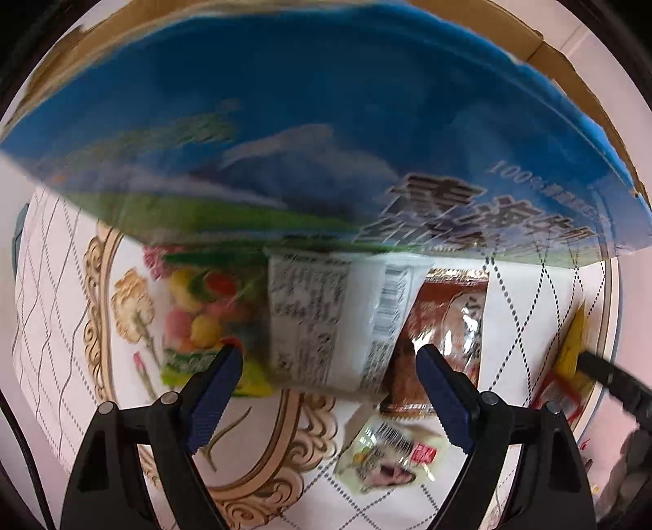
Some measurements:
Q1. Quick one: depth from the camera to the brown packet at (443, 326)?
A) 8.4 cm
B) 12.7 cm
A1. B

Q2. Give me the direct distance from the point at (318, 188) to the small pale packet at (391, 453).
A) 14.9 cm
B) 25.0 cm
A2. A

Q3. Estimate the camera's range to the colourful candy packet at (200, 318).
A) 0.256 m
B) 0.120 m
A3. B

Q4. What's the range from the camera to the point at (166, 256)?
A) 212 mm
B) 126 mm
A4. B

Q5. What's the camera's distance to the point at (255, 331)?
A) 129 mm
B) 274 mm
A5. A

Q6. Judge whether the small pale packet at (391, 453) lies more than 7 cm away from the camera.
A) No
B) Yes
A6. B

